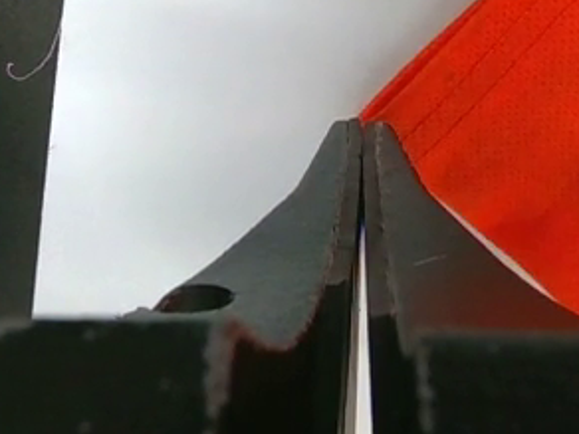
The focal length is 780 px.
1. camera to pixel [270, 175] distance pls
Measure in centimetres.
Maybe 16.5 centimetres.
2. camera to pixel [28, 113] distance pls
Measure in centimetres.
Maybe 17.4 centimetres.
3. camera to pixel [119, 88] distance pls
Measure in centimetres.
Maybe 15.5 centimetres.
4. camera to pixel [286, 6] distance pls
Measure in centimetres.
Maybe 14.5 centimetres.
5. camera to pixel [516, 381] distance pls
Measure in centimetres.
Maybe 4.0 centimetres.
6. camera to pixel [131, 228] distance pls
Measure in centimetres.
Maybe 17.3 centimetres.
